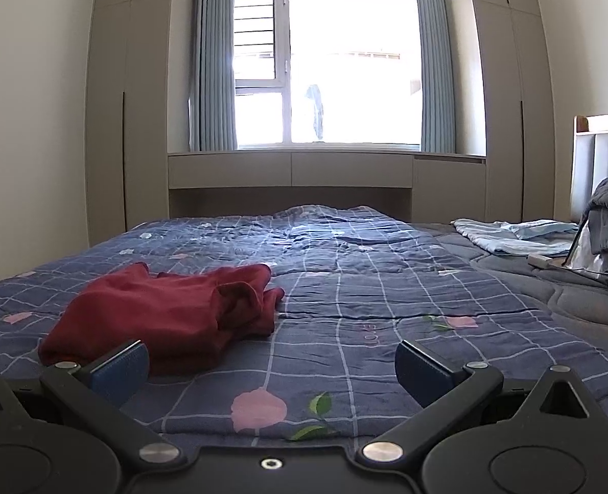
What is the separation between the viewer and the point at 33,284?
1.879ft

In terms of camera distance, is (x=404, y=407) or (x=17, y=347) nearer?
(x=404, y=407)

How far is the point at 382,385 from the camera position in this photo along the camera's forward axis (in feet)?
1.01

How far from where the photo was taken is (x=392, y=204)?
218.9cm

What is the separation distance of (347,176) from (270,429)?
192.0cm

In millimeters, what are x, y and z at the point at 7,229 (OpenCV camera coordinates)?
(-1326, -85, 1337)

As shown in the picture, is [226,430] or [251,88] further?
[251,88]

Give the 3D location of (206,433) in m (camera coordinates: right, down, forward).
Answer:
(-0.067, 0.132, 0.241)

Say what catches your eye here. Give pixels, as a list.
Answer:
- light blue cloth [518, 236]

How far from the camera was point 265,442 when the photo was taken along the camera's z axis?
0.772ft

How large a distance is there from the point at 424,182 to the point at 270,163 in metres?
0.88

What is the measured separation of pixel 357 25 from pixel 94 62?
1.88m

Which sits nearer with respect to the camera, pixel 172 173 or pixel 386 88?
pixel 172 173

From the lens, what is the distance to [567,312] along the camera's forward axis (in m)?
0.54

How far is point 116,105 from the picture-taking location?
1.96 m

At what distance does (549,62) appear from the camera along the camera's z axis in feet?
6.31

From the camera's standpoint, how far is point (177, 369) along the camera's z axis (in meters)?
0.33

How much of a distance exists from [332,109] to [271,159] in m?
0.82
